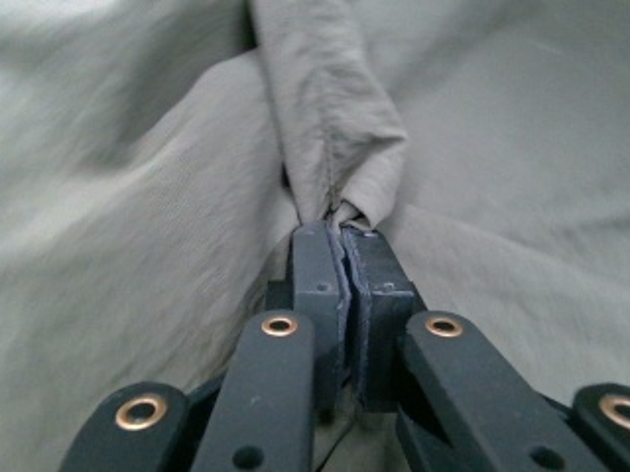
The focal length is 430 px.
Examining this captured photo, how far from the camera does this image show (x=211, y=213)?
10.9cm

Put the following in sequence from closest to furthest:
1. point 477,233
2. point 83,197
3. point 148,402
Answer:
1. point 148,402
2. point 83,197
3. point 477,233

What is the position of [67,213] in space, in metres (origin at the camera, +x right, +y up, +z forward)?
(-0.060, 0.006, 0.102)

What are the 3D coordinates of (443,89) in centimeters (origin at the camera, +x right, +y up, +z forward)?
(4.8, 5.4, 16.0)

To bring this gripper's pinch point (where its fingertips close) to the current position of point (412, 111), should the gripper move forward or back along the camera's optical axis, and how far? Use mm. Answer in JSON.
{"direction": "forward", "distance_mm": 40}

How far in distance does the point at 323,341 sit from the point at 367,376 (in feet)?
0.037

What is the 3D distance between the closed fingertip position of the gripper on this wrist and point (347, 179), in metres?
0.024

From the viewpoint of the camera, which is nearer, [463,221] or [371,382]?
[371,382]

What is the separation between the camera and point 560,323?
0.108 m

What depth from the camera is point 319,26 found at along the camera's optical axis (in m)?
0.138

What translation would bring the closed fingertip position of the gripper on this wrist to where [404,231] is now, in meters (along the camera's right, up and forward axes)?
(0.022, 0.009, 0.016)

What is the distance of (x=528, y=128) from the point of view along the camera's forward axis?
0.150 m

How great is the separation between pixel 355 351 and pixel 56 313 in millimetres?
66

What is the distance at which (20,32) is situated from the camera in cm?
13.2

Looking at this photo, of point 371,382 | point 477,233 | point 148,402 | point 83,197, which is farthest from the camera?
point 477,233

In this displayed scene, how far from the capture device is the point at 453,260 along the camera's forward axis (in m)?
0.121

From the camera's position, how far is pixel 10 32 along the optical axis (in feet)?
0.430

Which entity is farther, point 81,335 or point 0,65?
point 0,65

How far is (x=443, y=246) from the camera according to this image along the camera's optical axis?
124 millimetres

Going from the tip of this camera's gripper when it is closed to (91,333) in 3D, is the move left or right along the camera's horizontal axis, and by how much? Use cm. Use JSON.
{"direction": "left", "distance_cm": 5.5}

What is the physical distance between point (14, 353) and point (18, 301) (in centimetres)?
1.1

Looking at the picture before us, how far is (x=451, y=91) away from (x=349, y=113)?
2.24 inches

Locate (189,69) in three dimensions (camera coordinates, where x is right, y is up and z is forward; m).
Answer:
(-0.040, 0.053, 0.135)

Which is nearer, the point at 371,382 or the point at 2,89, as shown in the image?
the point at 371,382

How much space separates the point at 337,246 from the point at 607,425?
0.194 ft

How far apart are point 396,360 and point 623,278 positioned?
0.076m

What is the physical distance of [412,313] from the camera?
0.266 feet
